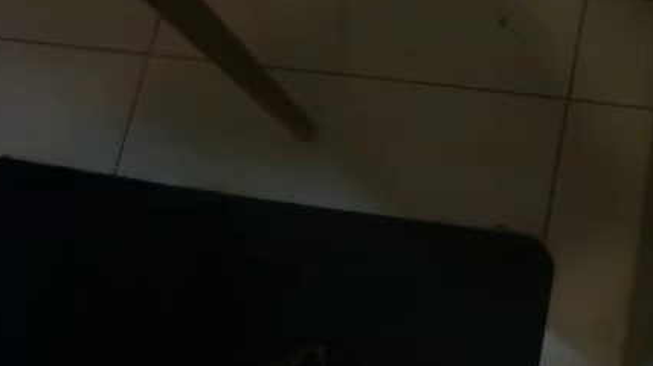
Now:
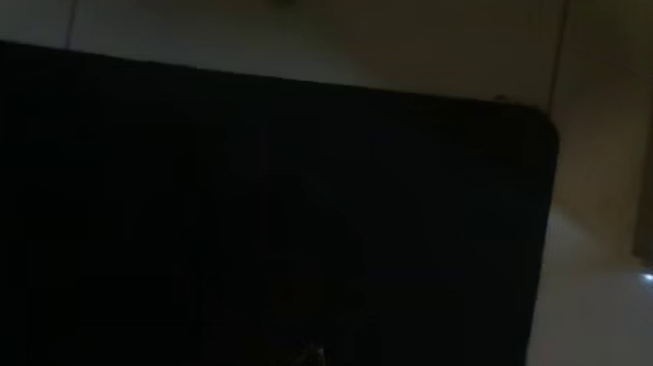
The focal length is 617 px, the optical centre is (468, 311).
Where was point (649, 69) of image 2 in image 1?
[636, 204]
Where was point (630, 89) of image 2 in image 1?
[620, 222]
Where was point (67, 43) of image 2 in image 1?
[114, 171]
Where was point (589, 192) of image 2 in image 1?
[582, 316]
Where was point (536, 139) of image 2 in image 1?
[532, 266]
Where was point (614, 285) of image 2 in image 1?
out of view
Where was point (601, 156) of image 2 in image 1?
[593, 282]
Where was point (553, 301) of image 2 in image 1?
out of view
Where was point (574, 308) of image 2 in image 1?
out of view
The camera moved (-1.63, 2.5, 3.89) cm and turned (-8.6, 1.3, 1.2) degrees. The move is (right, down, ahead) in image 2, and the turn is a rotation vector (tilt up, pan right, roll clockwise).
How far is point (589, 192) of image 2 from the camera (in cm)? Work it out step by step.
Match in image 1: (582, 316)
Lens distortion: small
With the camera's turn undone = (582, 316) rotated by (8.6, -1.3, -1.2) degrees = (568, 221)
Parallax in y = 221 - 192 = 29 px
Pixels from centre = 221 - 311 = -90 px
Depth = (focal length · move down - pixels from centre · move ahead) / parallax = (617 · 2.5 - (-90) · 3.89) / 29 = (1542.5 - (-350.1)) / 29 = 1892.6 / 29 = 65.3 cm
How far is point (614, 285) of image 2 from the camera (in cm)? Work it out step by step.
Match in image 1: out of view, so can't triangulate
Depth ≈ 63.8 cm
